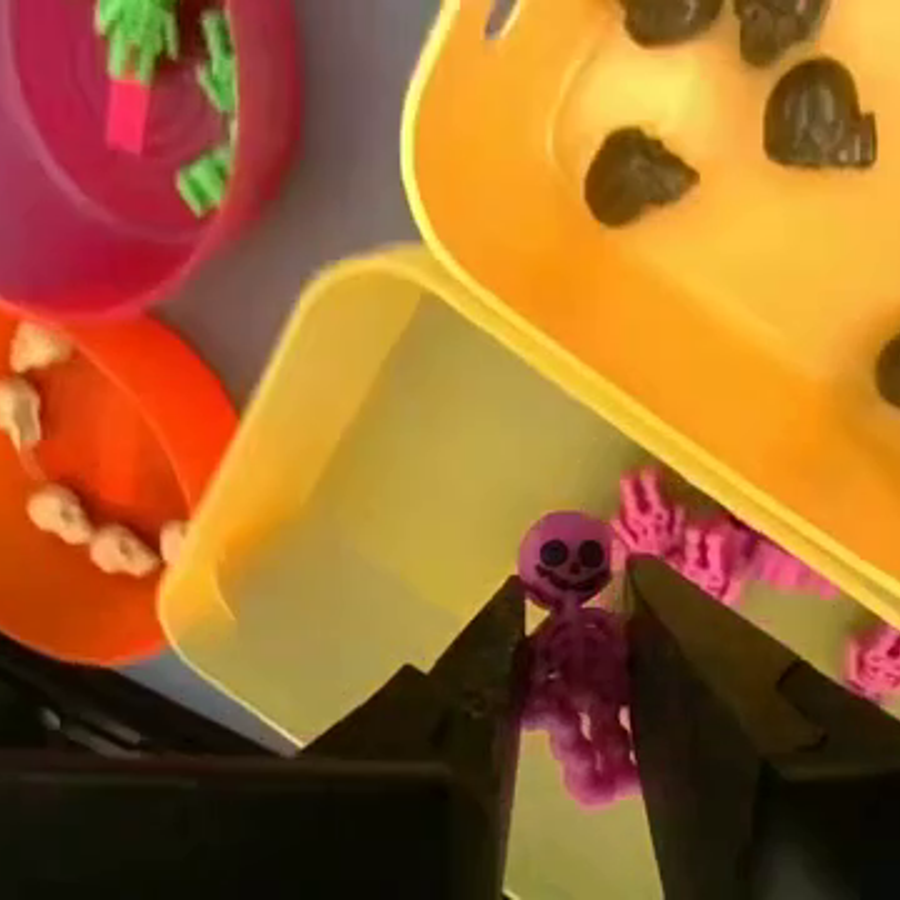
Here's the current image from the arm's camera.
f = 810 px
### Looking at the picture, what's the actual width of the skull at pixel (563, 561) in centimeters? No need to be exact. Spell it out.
one centimetre

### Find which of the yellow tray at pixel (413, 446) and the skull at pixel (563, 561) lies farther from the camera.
the yellow tray

